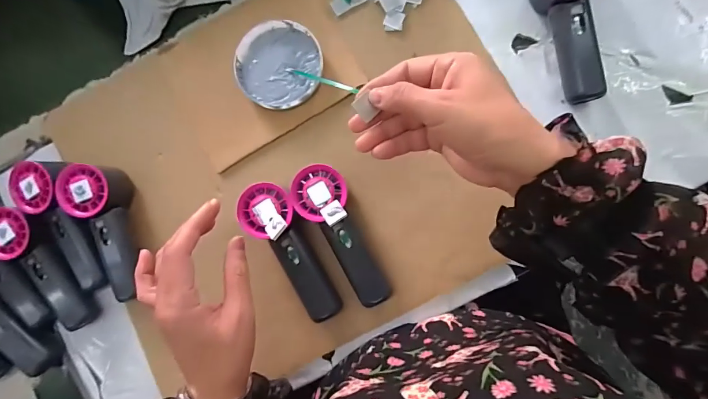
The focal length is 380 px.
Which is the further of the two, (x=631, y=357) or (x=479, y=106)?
(x=631, y=357)

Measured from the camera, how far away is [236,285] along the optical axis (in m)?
0.313

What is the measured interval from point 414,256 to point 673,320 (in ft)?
0.681

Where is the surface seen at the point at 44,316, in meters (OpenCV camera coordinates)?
(-0.353, 0.133, 0.425)

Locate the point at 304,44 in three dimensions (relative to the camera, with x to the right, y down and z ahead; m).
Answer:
(-0.057, -0.180, 0.440)

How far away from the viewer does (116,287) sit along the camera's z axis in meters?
0.415

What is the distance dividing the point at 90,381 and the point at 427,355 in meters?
0.398

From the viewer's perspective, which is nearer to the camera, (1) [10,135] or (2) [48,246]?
(2) [48,246]

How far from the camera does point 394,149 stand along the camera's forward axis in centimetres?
31.4

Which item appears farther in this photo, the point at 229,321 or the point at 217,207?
the point at 217,207

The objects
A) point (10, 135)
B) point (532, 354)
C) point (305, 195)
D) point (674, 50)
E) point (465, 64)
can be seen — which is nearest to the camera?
point (532, 354)

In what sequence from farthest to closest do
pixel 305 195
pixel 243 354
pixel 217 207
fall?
1. pixel 305 195
2. pixel 217 207
3. pixel 243 354

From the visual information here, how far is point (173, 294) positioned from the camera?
0.282 meters

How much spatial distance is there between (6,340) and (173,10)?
1.421ft

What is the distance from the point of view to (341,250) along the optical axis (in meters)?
0.406

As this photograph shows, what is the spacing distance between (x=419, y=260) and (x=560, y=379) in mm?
192

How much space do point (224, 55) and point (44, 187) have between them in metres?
0.245

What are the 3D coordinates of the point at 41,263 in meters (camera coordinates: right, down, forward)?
(-0.351, 0.072, 0.419)

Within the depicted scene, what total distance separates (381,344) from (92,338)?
35.4 centimetres

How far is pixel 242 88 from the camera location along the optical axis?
0.434 meters

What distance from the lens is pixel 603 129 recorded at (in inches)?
16.33

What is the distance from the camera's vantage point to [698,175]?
39.7 cm

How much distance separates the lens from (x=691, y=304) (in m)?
0.256
